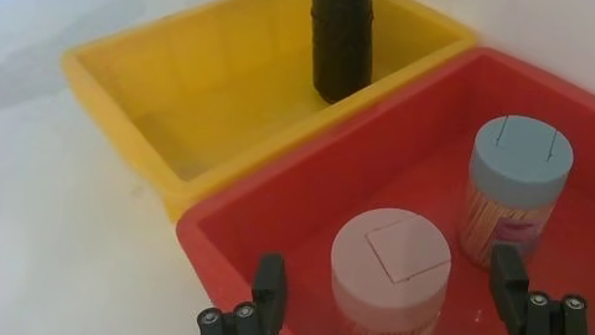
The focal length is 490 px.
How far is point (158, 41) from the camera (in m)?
0.355
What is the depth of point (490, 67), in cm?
33.3
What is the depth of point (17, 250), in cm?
29.3
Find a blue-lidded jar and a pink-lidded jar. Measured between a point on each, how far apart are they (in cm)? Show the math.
Blue-lidded jar: at (518, 185), depth ≈ 23.2 cm
Pink-lidded jar: at (391, 264), depth ≈ 19.5 cm
Difference across the image ≈ 6.9 cm
Depth difference = 23.2 - 19.5 = 3.7 cm
Total distance = √(difference across the image² + depth difference²) = √(6.9² + 3.7²) = 7.8 cm
